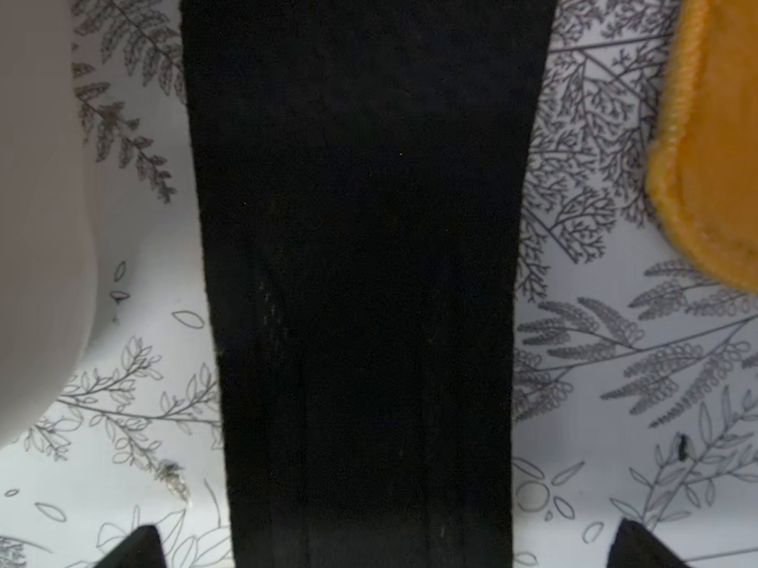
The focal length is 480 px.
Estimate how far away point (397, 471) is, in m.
0.109
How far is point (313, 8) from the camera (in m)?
0.099
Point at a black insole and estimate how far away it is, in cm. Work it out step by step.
Pixel: (373, 217)
Edge pixels: (205, 275), (515, 275)
Size in the image = 515 − 205 = 310 px
Real size ≈ 6.9 cm
Depth = focal length × real size ÷ size in the image = 480 × 6.9 ÷ 310 = 10.7 cm
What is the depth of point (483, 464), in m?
0.110
